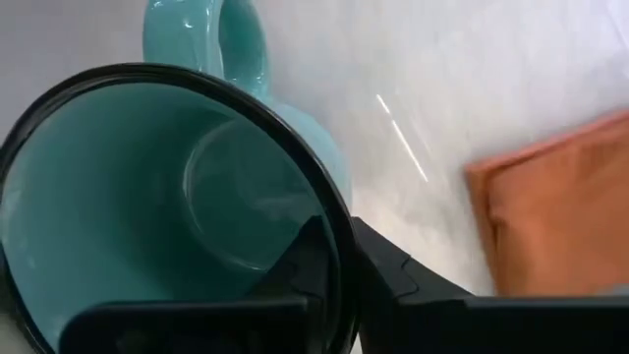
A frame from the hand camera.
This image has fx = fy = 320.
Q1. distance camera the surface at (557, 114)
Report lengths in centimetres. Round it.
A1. 21 centimetres

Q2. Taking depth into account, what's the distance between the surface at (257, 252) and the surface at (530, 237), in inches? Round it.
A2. 7 inches

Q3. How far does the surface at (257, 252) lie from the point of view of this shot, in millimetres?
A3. 141 millimetres

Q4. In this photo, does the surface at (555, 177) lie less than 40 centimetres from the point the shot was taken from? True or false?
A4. True

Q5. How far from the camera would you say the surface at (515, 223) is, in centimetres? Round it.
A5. 22 centimetres

